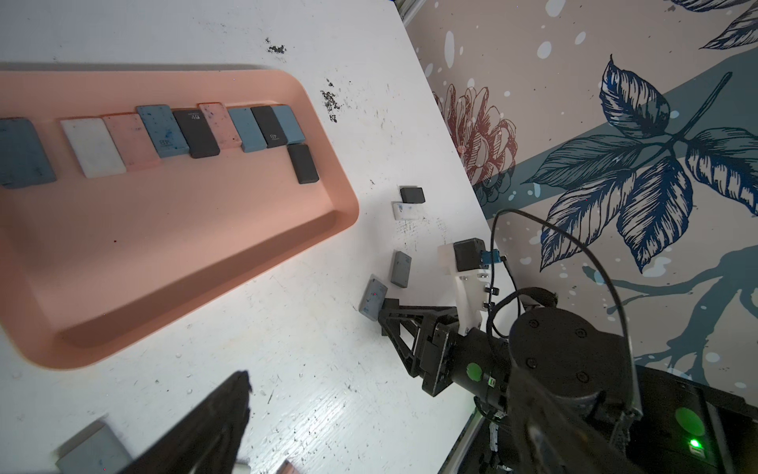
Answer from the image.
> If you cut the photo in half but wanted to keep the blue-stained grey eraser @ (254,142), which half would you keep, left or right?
left
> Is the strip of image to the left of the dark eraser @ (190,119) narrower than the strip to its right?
yes
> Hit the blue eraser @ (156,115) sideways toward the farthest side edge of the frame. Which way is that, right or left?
right
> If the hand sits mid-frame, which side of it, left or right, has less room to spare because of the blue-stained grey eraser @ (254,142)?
left
